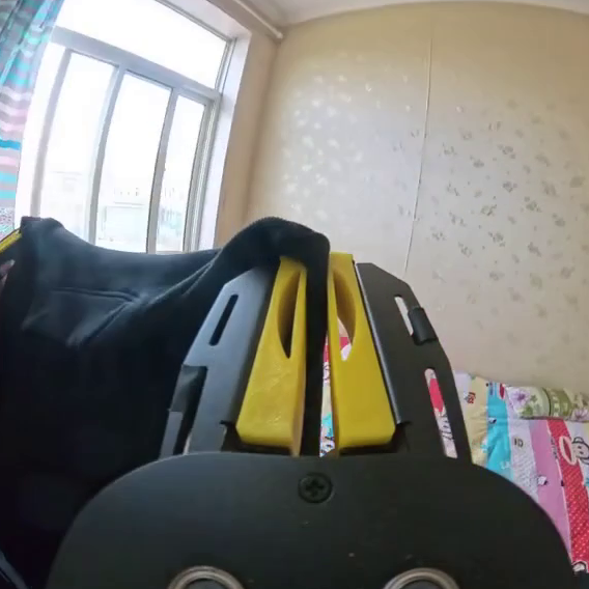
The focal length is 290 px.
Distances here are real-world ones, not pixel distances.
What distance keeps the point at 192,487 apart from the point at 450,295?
1936 millimetres

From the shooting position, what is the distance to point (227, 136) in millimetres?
2240

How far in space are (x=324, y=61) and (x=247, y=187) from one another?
132.4cm

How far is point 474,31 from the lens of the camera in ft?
4.021

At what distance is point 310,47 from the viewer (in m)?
1.983

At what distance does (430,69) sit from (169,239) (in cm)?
246.8

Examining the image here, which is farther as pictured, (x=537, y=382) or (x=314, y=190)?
(x=314, y=190)

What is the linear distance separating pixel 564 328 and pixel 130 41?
3.579m

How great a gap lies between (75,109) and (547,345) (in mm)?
3406

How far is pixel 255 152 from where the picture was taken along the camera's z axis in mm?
2476

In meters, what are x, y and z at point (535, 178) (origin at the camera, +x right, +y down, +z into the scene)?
(1.449, -0.664, 1.271)

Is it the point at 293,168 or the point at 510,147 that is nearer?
the point at 510,147

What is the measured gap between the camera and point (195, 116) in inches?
85.86

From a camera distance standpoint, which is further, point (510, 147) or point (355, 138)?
point (355, 138)

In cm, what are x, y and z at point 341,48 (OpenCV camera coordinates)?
(36.0, -201.8, 182.7)

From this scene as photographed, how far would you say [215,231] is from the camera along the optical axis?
2438 mm

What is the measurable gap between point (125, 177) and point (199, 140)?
30.62 inches

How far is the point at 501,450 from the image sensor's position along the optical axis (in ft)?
3.288

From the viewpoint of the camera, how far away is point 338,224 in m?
2.095

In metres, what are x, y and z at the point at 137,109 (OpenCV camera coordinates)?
(-1.223, -1.354, 1.736)

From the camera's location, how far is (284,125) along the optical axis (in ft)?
7.386
